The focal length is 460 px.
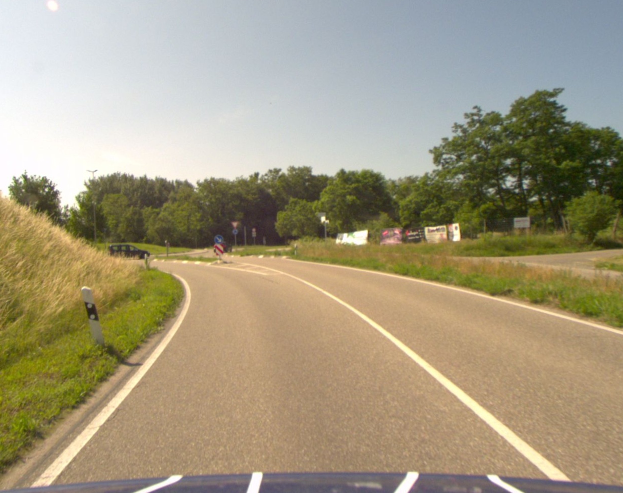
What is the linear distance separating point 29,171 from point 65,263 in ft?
188

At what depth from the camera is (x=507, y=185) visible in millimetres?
82375

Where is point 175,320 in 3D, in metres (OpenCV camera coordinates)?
(-3.06, 1.64, 9.88)

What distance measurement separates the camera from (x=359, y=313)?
957cm

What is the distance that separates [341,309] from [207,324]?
9.70 ft

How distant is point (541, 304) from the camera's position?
9.33m

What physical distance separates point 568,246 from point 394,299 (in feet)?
71.7

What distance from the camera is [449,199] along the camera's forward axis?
72094 millimetres

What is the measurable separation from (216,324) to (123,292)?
627 centimetres

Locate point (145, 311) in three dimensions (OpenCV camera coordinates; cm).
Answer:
(-391, 152, 1031)

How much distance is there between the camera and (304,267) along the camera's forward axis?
78.3ft

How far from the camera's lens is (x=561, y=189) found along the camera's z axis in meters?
63.4

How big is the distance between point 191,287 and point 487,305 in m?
10.4

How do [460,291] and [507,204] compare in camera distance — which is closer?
[460,291]

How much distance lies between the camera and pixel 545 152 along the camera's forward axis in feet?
219

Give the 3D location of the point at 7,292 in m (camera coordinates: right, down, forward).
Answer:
(-6.00, 0.90, 8.38)

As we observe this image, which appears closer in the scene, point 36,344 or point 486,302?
point 36,344

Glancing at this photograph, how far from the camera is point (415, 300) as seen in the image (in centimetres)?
1121

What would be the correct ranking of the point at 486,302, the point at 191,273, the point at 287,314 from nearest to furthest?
the point at 287,314 < the point at 486,302 < the point at 191,273

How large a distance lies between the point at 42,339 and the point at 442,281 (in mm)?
10286

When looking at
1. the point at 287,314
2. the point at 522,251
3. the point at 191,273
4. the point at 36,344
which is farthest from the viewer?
the point at 522,251

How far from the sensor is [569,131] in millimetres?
76785
